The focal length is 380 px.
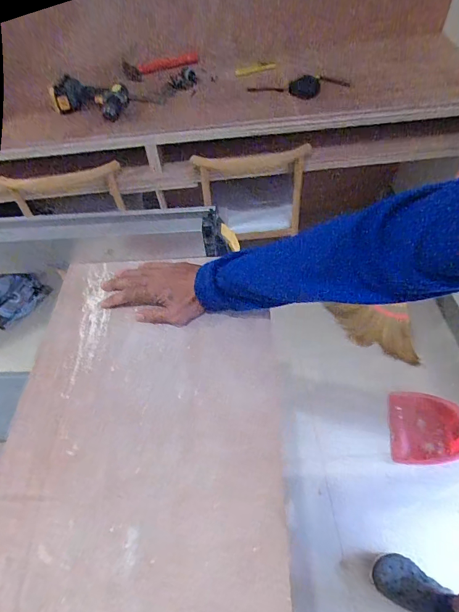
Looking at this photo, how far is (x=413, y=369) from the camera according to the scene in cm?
146.4

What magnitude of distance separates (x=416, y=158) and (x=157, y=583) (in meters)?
1.441

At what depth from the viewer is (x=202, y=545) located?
0.395m

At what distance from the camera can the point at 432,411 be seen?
4.425 feet

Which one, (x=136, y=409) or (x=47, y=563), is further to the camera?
(x=136, y=409)

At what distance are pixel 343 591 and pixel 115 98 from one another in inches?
61.50

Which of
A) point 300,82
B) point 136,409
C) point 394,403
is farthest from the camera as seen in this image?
point 394,403

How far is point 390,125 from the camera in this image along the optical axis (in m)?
1.198

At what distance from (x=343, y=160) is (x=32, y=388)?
114.5cm

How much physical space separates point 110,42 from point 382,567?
67.90 inches

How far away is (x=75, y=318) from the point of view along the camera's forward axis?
0.584 meters

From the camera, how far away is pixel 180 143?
112.1 cm

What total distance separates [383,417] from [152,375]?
110.8cm

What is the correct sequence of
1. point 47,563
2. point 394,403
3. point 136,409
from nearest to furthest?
1. point 47,563
2. point 136,409
3. point 394,403

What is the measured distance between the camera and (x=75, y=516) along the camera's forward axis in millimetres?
414

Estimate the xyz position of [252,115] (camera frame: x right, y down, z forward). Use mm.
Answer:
(78, -666, 1310)

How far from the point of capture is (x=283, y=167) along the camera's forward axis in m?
1.201

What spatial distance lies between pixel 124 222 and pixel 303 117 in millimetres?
755

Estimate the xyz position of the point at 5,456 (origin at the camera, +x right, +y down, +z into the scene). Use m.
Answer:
(-0.276, 0.185, 0.464)

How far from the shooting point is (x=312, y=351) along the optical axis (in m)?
1.467

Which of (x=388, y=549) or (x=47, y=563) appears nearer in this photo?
(x=47, y=563)

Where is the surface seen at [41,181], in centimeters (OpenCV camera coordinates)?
(-57.7, -38.3, 115.4)

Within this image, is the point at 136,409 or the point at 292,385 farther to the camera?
the point at 292,385
